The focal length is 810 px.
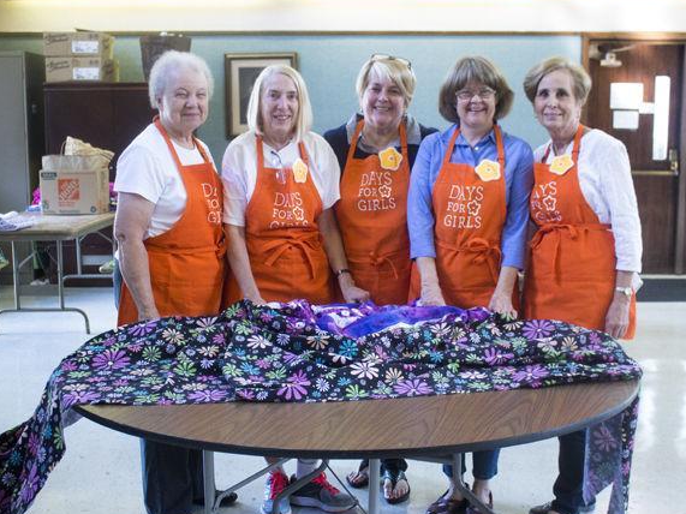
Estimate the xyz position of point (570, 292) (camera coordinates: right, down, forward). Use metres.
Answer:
(0.69, 0.11, 2.43)

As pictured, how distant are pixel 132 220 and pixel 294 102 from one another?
616mm

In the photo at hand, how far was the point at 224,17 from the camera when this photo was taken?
23.4 ft

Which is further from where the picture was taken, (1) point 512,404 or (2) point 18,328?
(2) point 18,328

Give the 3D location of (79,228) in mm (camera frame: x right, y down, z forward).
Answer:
(-1474, -158, 4556)

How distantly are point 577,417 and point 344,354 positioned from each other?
51cm

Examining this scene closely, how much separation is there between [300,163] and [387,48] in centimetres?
492

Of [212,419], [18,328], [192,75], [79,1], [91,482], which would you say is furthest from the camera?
[79,1]

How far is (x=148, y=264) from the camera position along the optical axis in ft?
7.92

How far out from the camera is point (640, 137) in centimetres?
748

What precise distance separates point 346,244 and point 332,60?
4.79 meters

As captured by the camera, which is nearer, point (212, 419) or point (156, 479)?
point (212, 419)

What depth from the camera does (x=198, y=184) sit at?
2466mm

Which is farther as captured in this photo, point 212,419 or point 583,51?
point 583,51

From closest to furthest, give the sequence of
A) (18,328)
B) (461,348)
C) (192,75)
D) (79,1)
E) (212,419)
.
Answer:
(212,419)
(461,348)
(192,75)
(18,328)
(79,1)

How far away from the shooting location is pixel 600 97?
24.4 feet

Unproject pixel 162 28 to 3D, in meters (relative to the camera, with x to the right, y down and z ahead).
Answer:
(-1.60, -2.03, 7.20)

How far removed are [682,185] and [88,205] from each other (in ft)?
17.5

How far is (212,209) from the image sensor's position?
8.20 ft

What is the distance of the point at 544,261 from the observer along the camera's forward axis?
2.46m

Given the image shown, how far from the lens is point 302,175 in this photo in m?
2.56

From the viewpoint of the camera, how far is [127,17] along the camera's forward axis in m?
7.17

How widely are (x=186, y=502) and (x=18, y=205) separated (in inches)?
201
